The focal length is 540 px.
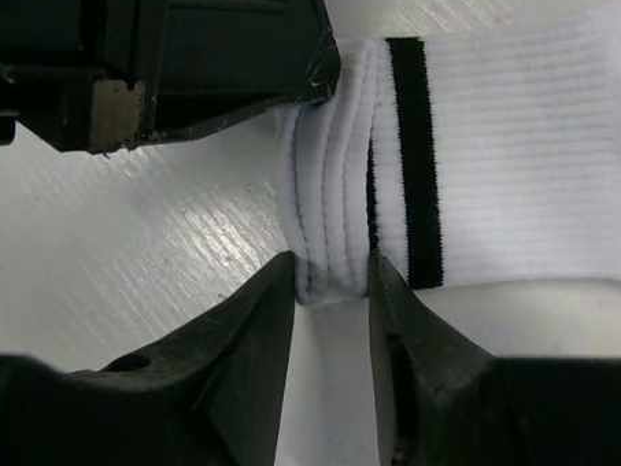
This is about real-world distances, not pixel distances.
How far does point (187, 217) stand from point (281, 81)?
0.06m

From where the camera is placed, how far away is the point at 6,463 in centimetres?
3.8

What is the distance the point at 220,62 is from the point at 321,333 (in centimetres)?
8.8

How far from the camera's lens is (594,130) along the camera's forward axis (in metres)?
0.14

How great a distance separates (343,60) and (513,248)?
7.3cm

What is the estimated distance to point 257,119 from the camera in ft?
0.54

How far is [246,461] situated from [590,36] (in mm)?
140

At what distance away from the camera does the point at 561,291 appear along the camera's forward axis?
0.496ft

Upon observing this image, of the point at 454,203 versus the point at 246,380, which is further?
the point at 454,203

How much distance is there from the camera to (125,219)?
173mm

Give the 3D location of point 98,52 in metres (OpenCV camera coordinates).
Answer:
(-0.026, -0.022, 0.067)

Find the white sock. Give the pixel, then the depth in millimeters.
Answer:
(546, 150), 148 millimeters

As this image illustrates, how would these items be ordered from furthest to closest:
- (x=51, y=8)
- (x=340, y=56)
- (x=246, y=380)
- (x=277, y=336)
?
1. (x=340, y=56)
2. (x=277, y=336)
3. (x=246, y=380)
4. (x=51, y=8)

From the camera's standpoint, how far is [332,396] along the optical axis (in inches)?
6.43

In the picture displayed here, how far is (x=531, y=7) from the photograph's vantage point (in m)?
0.15

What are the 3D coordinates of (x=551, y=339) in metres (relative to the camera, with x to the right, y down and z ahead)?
(0.069, 0.031, 0.152)

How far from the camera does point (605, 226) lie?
0.14 metres

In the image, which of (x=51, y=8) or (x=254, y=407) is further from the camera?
(x=254, y=407)
